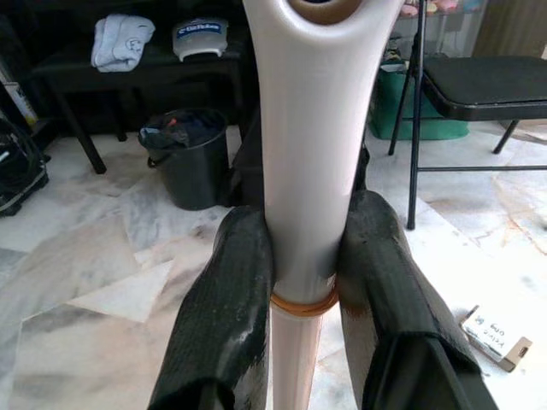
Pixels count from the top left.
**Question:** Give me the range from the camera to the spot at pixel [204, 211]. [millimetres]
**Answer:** 1134 millimeters

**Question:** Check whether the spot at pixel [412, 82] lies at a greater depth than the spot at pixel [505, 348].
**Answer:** Yes

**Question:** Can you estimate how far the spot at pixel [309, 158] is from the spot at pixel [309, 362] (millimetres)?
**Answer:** 97 millimeters

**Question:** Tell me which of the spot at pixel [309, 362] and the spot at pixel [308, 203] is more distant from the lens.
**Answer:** The spot at pixel [309, 362]

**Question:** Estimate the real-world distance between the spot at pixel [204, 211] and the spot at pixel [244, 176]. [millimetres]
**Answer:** 270 millimeters

